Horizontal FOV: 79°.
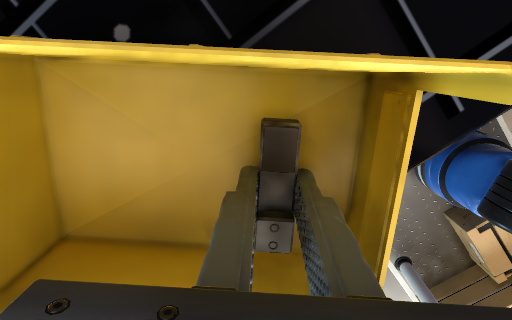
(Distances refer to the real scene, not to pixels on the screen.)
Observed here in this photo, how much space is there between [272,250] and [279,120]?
0.08 m

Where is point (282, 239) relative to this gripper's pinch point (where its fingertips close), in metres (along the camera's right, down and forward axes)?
(0.003, 0.032, -0.018)

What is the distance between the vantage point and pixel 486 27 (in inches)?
7.79

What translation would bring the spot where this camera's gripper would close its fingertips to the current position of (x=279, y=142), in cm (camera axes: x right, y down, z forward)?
(0.1, -2.6, -2.5)

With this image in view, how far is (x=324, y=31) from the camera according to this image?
20.2cm

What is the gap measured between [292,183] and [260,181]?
0.02 metres

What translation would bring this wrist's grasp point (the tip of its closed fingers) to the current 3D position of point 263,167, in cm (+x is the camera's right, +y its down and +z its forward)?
(-0.8, -1.2, -2.0)

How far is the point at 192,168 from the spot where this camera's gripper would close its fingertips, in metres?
0.06

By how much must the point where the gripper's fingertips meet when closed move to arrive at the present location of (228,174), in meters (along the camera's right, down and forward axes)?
(-0.033, -0.005, 0.021)

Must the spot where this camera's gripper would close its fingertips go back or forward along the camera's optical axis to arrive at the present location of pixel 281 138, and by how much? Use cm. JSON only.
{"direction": "back", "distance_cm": 2.6}

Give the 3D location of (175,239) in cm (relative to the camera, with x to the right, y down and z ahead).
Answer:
(-6.4, 6.3, 24.6)

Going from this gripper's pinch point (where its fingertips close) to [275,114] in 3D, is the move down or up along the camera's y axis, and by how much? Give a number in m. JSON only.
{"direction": "up", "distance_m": 0.047}

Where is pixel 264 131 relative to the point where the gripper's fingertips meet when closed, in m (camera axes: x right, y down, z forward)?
(-0.008, -0.033, -0.027)

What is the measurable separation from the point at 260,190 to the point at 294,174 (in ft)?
0.08

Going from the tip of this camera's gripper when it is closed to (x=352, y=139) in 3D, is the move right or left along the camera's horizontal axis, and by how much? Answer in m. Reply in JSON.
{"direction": "right", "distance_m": 0.055}

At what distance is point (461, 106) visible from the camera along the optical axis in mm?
213

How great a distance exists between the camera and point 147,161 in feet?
0.75

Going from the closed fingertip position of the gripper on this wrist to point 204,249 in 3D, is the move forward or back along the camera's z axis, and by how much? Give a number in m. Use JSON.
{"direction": "forward", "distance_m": 0.035}

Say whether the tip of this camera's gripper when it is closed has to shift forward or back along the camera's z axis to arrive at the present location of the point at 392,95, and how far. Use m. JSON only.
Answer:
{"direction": "back", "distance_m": 0.040}

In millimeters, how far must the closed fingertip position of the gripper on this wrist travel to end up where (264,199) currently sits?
17
